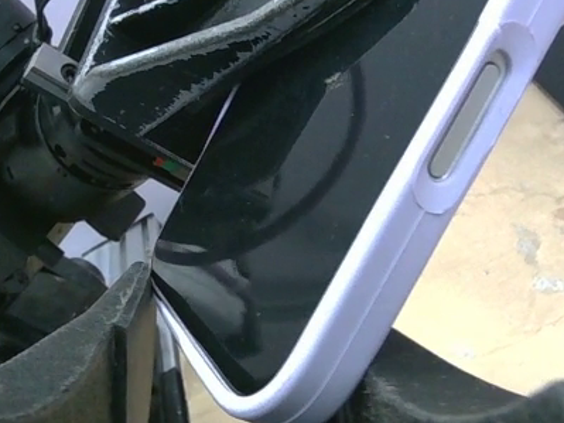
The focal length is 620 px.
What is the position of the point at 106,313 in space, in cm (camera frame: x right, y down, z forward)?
(-3.1, 1.8, 10.6)

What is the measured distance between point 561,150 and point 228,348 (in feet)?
1.400

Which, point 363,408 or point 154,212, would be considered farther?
point 154,212

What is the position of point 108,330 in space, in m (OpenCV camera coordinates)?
(-0.028, 0.019, 0.096)

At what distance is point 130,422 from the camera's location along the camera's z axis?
0.097m

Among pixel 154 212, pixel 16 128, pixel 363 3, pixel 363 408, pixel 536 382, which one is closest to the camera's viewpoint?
pixel 363 408

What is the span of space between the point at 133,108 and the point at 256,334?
0.076 m

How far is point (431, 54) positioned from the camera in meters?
0.091

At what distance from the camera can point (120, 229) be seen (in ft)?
0.940

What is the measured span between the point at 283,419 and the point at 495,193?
408mm

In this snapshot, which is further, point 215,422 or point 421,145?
point 215,422

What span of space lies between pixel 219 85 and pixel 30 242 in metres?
0.169

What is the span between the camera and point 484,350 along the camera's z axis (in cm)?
36.5

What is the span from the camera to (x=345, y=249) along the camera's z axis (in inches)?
3.42

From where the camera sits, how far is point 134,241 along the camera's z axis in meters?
0.679

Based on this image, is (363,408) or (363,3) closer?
(363,408)

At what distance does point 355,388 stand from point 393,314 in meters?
0.013

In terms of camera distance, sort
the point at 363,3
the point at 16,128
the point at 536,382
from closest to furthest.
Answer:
the point at 363,3 < the point at 16,128 < the point at 536,382

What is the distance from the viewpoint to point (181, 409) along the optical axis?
43.7 centimetres

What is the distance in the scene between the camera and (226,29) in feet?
0.406

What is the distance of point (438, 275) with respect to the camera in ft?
1.404

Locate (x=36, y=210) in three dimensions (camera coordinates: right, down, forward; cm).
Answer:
(-10.7, -0.1, 26.0)

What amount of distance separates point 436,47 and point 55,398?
0.069 m
